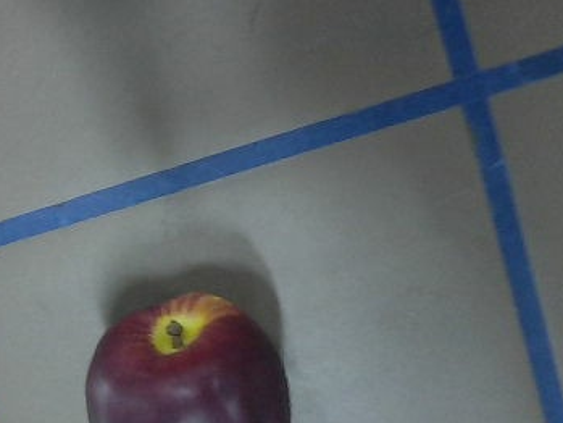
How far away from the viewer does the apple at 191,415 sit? 24.7 centimetres
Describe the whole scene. A dark red apple with a yellow patch around its stem sits on a plain grey surface, partly cut off by the bottom edge of the photo. Blue tape runs across the surface in two strips that meet at the upper right. A soft shadow falls on the surface around the top of the apple.
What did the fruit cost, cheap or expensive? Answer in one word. Unknown
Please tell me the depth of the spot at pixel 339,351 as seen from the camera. 30.7 centimetres
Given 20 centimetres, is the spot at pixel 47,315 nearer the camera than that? No
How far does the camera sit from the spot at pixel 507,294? 30.3 centimetres
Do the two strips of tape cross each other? Yes, they cross.
